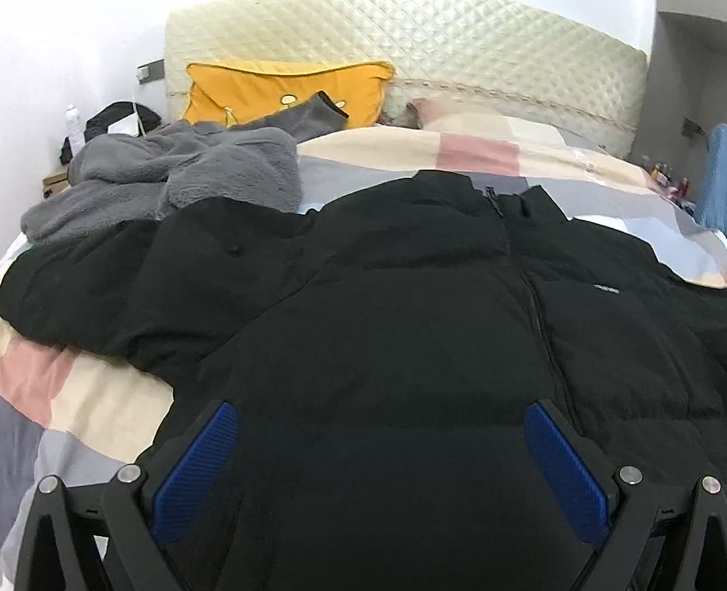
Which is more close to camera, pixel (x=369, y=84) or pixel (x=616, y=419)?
Pixel (x=616, y=419).
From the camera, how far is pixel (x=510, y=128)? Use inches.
28.8 inches.
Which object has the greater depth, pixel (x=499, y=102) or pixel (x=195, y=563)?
Pixel (x=499, y=102).
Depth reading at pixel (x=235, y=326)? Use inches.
9.9 inches.
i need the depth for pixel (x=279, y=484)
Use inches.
6.3 inches.
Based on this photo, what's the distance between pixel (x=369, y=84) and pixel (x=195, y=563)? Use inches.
38.2 inches.
